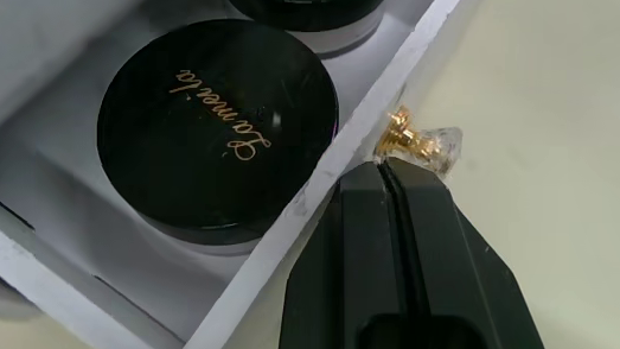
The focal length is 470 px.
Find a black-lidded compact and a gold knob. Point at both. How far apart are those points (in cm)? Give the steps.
Black-lidded compact: pixel (216, 126), depth ~ 10.1 cm
Gold knob: pixel (432, 150), depth ~ 13.0 cm
Difference in the image plane ~ 5.3 cm
Depth difference = 13.0 - 10.1 = 2.9 cm
Straight-line distance = sqrt(difference in the image plane**2 + depth difference**2) = sqrt(5.3**2 + 2.9**2) = 6.0 cm
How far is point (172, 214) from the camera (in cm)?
9.3
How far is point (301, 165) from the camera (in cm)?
9.7
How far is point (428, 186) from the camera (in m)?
0.078
